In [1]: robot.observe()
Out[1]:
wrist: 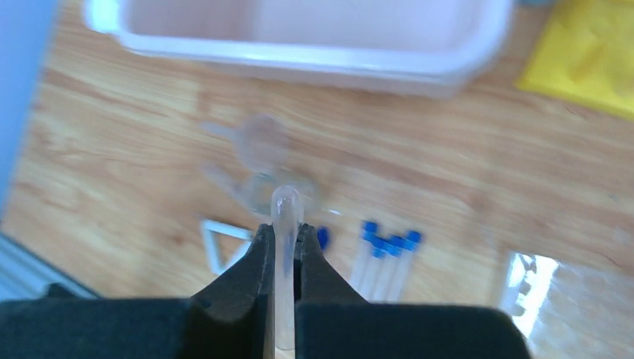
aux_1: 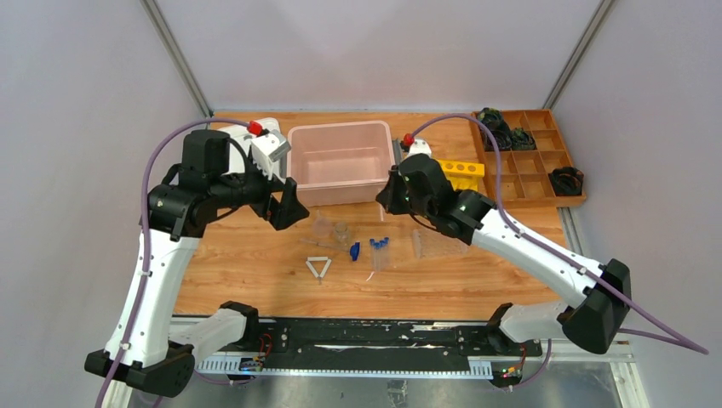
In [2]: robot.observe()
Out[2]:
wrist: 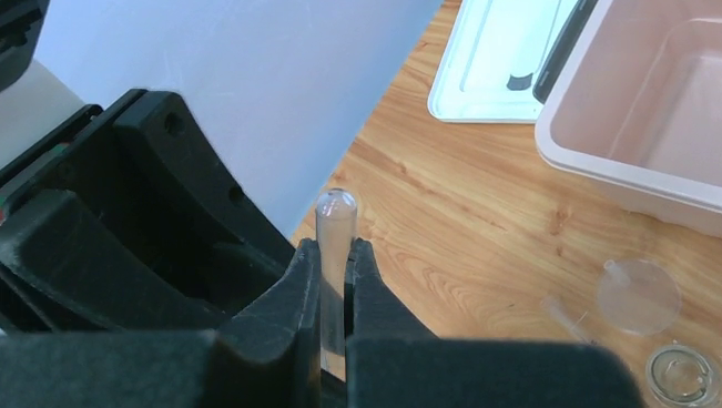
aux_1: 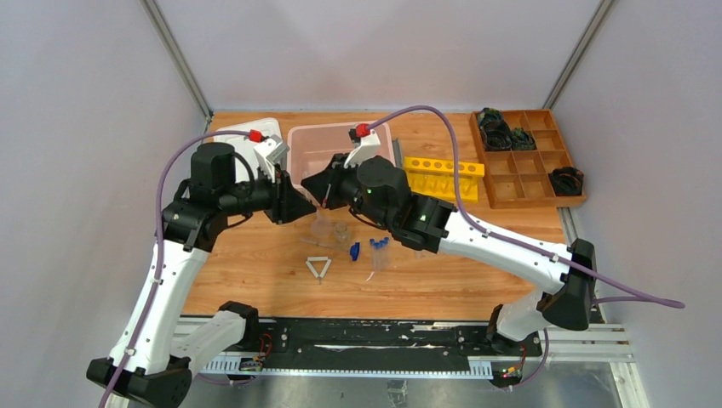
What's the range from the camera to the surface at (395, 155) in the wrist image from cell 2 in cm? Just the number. 62.9
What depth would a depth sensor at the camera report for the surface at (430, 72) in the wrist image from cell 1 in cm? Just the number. 20.7
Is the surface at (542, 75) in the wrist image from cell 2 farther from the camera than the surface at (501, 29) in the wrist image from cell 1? yes
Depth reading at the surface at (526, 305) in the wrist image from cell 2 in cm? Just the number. 45.2
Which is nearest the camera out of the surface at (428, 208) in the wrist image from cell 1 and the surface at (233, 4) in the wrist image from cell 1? surface at (428, 208) in the wrist image from cell 1
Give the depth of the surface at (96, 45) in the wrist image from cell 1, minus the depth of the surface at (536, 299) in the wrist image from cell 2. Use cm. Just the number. 7.2
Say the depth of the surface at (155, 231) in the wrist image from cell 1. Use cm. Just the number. 45.4
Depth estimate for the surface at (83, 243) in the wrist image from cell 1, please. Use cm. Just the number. 49.9
